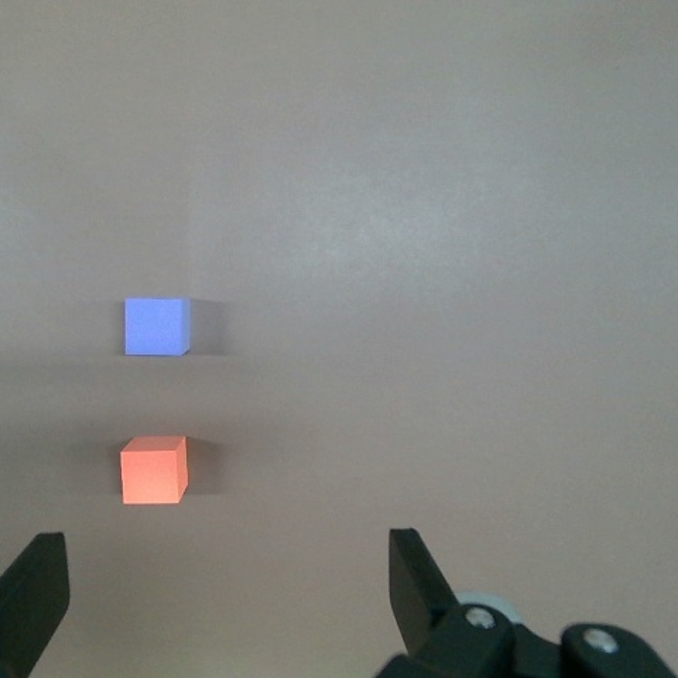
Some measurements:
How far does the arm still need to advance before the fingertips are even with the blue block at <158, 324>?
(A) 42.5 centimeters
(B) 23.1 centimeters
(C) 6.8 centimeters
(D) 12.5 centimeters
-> (A) 42.5 centimeters
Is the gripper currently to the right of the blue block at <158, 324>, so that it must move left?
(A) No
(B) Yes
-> (B) Yes
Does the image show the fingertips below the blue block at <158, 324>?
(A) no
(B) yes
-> (B) yes
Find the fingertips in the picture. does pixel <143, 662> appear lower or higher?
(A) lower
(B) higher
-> (A) lower
